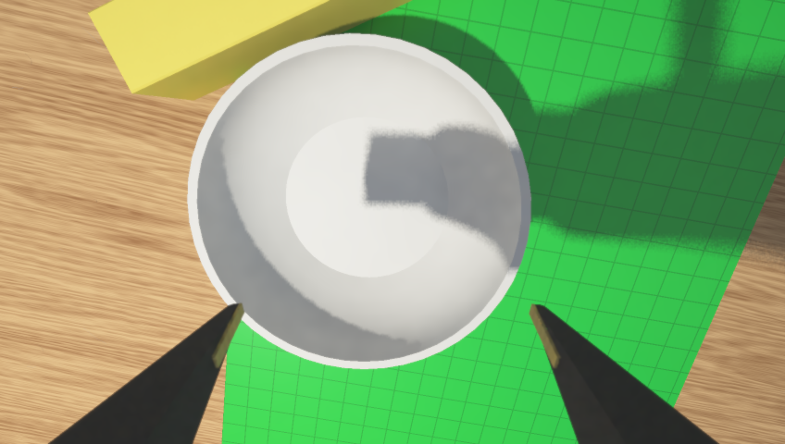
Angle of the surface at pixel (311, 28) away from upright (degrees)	0
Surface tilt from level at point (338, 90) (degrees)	42
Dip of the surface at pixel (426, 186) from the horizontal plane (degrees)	0
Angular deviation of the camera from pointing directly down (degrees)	15
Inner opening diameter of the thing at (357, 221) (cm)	14.0
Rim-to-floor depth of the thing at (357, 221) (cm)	4.1
